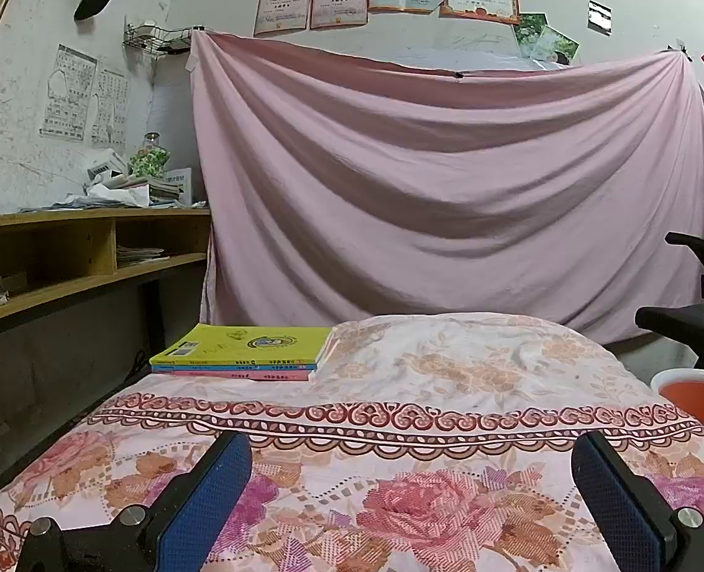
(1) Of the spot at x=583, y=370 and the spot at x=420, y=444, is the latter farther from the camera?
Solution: No
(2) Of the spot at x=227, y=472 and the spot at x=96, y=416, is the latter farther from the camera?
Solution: Yes
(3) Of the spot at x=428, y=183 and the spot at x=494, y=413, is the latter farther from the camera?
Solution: No
